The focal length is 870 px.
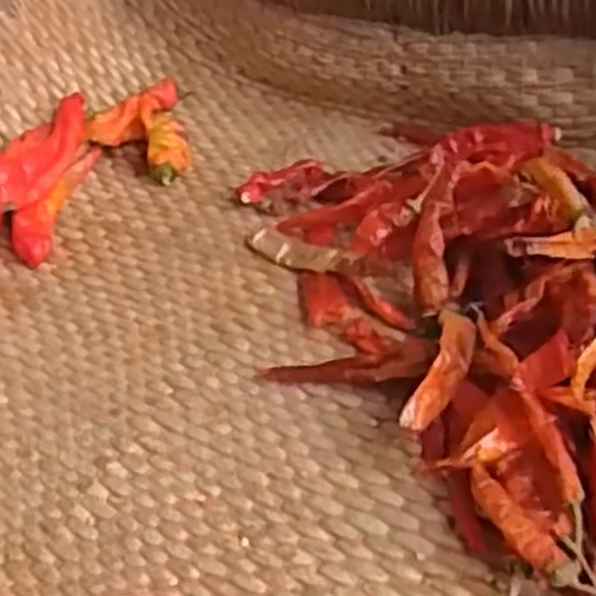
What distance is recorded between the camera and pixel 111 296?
469 millimetres

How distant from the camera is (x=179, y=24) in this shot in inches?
24.50

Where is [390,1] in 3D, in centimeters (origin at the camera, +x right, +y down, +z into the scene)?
(5.4, -17.3, 51.1)

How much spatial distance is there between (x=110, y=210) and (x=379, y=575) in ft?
0.94

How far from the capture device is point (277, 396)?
0.41m

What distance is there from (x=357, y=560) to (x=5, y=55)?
1.329 ft

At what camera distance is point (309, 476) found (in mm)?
372

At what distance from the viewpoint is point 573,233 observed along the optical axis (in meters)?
0.41

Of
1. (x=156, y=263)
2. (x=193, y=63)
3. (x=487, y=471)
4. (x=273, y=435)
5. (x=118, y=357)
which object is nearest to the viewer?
(x=487, y=471)

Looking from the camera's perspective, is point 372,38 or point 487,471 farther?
point 372,38

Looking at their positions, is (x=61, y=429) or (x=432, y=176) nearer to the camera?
(x=61, y=429)

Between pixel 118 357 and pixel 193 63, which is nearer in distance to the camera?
pixel 118 357

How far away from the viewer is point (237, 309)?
451 millimetres

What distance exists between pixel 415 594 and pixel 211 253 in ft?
0.73

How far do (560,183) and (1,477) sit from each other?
0.947 ft

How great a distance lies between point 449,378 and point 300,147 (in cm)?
24.5

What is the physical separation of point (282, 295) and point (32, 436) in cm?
14.3

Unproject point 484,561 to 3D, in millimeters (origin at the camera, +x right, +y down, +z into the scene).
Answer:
(69, 98, 342)

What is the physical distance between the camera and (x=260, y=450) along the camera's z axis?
1.256 ft

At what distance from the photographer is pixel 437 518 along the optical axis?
356 millimetres

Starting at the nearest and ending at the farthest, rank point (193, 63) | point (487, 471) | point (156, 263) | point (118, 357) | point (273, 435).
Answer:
point (487, 471) < point (273, 435) < point (118, 357) < point (156, 263) < point (193, 63)

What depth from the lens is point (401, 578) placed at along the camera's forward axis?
0.34 metres

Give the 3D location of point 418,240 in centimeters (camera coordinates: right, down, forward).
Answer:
(5.9, -2.8, 43.7)
